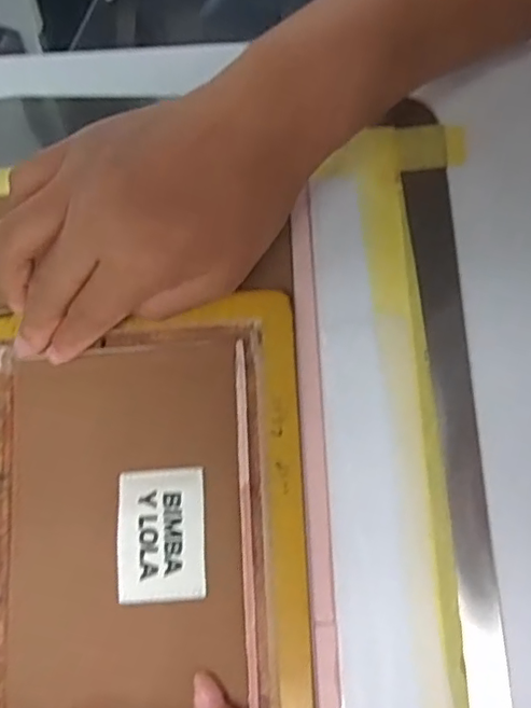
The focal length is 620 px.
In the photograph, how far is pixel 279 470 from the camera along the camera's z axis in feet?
0.95

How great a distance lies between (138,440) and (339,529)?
106 mm

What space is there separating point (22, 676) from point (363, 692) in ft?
0.50

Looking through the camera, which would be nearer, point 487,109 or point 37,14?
point 487,109

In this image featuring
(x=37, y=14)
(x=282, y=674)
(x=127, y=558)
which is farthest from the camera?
(x=37, y=14)

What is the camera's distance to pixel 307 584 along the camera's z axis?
27.8 cm

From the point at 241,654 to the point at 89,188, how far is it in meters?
0.21

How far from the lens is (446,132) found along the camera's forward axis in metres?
0.32

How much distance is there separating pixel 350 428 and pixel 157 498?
0.319 ft

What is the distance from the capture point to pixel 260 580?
281 millimetres

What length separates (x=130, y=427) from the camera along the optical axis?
309mm

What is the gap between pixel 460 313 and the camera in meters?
0.30

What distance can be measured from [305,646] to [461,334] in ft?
0.54

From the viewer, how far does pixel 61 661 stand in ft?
0.94

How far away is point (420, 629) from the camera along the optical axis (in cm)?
26.8

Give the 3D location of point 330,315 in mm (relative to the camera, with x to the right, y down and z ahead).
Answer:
(33, -19, 307)

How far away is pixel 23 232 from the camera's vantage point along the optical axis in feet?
0.89

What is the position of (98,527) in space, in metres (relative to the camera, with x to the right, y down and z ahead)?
(-0.077, 0.082, 0.300)

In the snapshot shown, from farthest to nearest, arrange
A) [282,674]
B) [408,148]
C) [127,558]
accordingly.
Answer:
[408,148], [127,558], [282,674]

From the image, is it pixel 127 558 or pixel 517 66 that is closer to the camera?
pixel 127 558

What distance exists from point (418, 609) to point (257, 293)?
0.554 ft

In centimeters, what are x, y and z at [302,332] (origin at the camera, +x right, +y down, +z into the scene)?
(1.9, -1.0, 30.6)

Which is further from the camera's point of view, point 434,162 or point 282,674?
point 434,162
